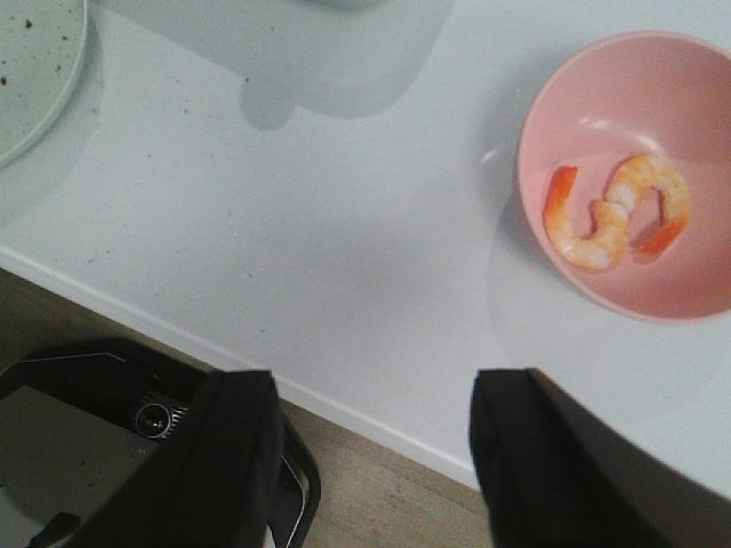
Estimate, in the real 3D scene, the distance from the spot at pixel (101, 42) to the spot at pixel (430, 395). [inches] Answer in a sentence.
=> The direct distance between the spot at pixel (101, 42) and the spot at pixel (430, 395) works out to 10.1 inches.
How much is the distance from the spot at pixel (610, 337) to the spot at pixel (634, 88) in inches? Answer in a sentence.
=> From the spot at pixel (610, 337) to the spot at pixel (634, 88) it is 5.0 inches.
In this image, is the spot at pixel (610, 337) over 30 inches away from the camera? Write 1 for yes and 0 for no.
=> 0
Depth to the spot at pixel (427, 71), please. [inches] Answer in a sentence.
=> The range from the camera to the spot at pixel (427, 71) is 12.5 inches.
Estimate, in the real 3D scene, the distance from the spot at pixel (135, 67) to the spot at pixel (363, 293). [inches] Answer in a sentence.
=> As the crow flies, the spot at pixel (135, 67) to the spot at pixel (363, 293) is 6.8 inches.
